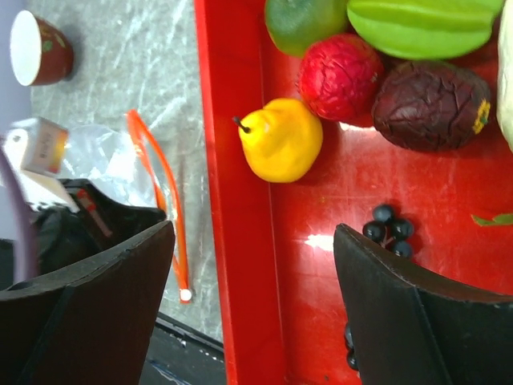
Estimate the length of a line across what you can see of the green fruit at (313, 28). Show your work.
True span ≈ 6.4 cm
Edges: (268, 28), (345, 28)
Span in pixels = 345 - 268 = 77 px
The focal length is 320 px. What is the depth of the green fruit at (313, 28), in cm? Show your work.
Depth = focal length · true span / span in pixels = 320 · 6.4 / 77 = 26.6 cm
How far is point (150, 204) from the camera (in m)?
0.460
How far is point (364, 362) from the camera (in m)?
0.102
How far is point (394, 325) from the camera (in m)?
0.078
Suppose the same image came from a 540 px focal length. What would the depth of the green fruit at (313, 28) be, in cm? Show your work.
Depth = focal length · true span / span in pixels = 540 · 6.4 / 77 = 44.9 cm
